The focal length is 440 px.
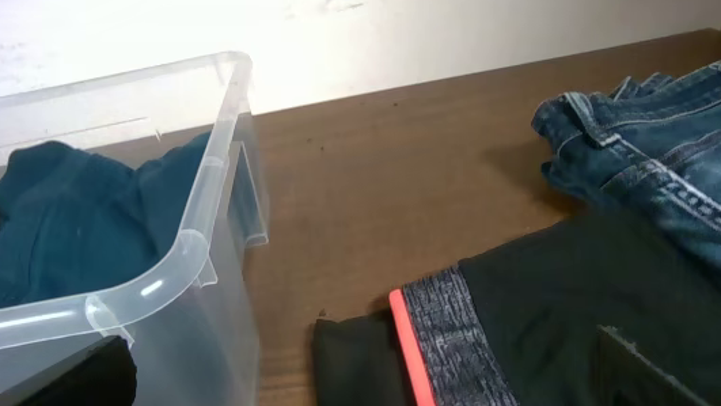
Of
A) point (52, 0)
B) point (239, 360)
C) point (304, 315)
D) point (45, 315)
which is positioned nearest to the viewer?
point (45, 315)

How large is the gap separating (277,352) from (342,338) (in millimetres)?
52

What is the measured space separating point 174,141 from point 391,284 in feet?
0.748

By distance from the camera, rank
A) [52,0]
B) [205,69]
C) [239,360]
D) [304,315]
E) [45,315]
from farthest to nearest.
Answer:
1. [52,0]
2. [205,69]
3. [304,315]
4. [239,360]
5. [45,315]

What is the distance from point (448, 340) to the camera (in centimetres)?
23.5

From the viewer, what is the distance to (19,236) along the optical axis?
27.6 centimetres

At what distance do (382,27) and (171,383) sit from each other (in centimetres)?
48.6

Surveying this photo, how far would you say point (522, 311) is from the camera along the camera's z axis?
9.49 inches

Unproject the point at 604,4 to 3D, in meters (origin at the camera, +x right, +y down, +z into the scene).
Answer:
(0.312, -0.254, 0.569)

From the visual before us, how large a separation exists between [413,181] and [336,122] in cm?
16.7

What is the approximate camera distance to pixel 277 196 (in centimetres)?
42.7

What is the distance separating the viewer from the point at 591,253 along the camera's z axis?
0.820 feet

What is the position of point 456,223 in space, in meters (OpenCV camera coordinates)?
(0.077, 0.016, 0.359)

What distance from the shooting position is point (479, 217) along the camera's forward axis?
0.360m

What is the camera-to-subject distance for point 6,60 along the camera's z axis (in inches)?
20.36

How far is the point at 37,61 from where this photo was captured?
0.523m

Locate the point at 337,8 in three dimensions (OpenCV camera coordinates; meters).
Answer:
(-0.028, -0.237, 0.532)

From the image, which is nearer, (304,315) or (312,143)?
(304,315)

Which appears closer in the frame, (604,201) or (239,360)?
(239,360)

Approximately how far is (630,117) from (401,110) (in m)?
0.262

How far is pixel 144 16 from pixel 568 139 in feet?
1.586

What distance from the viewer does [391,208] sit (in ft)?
1.266

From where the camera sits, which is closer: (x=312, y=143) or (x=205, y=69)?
(x=205, y=69)
